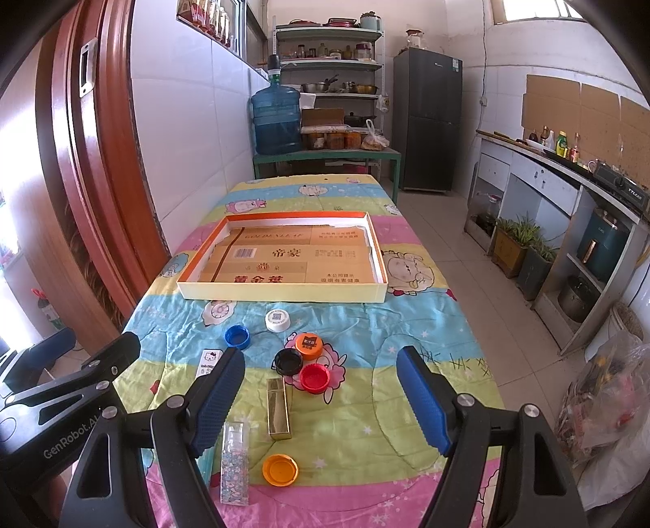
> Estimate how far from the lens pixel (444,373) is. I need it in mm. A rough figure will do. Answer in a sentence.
Seen from the camera, pixel (444,373) lies at a depth of 239 millimeters.
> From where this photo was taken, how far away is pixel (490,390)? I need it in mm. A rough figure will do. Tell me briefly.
Looking through the camera, pixel (490,390) is about 214 millimeters away.
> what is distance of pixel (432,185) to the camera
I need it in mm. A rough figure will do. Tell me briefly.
The camera's distance to pixel (432,185) comes out to 2206 millimeters.
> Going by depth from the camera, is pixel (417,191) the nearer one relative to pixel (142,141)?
no
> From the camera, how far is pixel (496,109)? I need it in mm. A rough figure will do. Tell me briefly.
The depth of pixel (496,109) is 1365 millimeters.
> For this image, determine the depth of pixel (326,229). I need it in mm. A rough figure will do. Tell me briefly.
The distance from the camera to pixel (326,229) is 494 millimeters.
